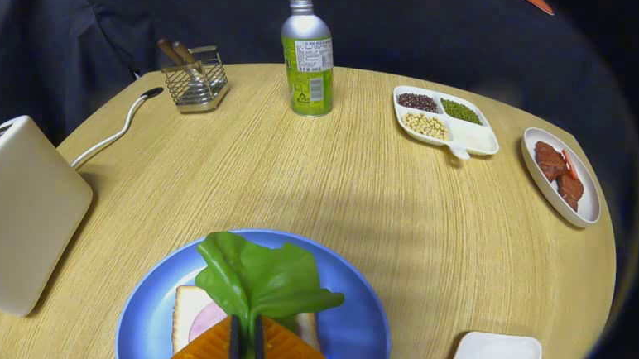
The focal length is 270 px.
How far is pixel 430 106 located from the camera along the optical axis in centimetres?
39.9

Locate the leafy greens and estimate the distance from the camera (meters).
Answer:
[261, 279], 0.149 meters

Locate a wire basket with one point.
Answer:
[195,80]

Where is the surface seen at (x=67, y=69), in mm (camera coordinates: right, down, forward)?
(-723, -447, 498)

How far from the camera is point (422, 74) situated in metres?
0.556

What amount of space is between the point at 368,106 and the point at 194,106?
27.5cm

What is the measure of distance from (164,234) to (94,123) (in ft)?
1.352

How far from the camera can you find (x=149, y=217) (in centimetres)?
25.4

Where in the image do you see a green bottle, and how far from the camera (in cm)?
(308, 58), 31.0 cm

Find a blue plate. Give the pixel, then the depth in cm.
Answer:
(357,324), 16.7 cm

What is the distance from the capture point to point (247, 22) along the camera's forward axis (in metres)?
0.567

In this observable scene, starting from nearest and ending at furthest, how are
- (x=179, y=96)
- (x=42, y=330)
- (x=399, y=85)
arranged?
(x=42, y=330) → (x=179, y=96) → (x=399, y=85)

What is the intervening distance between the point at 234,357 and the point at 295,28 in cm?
35.7

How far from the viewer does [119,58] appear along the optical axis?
24.80 inches

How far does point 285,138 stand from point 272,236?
0.186 metres

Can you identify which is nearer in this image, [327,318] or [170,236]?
[327,318]

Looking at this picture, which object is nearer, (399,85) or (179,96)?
(179,96)

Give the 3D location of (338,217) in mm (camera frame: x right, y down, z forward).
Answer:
(20, 42, 261)

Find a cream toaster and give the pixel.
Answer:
[7, 213]

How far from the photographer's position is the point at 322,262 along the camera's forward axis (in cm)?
19.4

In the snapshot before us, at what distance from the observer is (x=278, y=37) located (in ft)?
1.931

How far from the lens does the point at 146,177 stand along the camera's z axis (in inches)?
11.82
